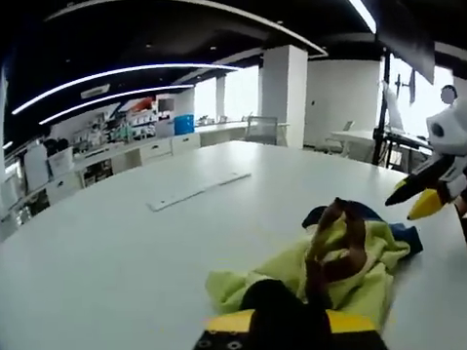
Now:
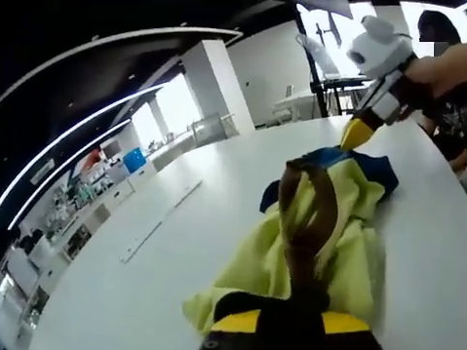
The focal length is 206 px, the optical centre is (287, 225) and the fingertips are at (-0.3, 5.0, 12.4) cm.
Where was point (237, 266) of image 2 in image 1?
[278, 263]
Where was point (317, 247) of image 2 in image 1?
[344, 275]
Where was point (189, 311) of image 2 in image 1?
[213, 282]
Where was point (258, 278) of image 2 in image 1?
[293, 279]
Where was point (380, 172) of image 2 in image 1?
[408, 236]
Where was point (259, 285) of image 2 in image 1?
[292, 284]
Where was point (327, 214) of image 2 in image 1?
[357, 254]
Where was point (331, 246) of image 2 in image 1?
[359, 277]
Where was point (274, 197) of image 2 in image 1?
[316, 220]
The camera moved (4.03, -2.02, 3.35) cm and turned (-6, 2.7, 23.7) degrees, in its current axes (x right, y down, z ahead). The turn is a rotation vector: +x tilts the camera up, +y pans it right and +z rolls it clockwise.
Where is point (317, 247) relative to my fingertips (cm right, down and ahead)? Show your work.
In image 1: (344, 275)
Lens distortion: too large to triangulate
Estimated depth ≈ 15.4 cm
Right of the camera = (x − centre x) × depth / focal length = (317 − 287) × 15.4 / 206 = 2.2 cm
Down from the camera = (y − centre y) × depth / focal length = (247 − 225) × 15.4 / 206 = 1.6 cm
Offset = (right, down, depth) − fingertips = (2.2, 1.6, 15.4) − (-0.3, 5.0, 12.4) = (2.5, -3.4, 3.0) cm
Between the fingers? no
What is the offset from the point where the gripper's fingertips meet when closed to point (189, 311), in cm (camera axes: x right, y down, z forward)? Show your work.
In image 1: (213, 282)
Lens distortion: too large to triangulate
Estimated depth ≈ 17.0 cm
Right of the camera ≈ -9.5 cm
Down from the camera ≈ 8.4 cm
Offset = (right, down, depth) − fingertips = (-9.5, 8.4, 17.0) − (-0.3, 5.0, 12.4) = (-9.2, 3.4, 4.6) cm
Between the fingers? no
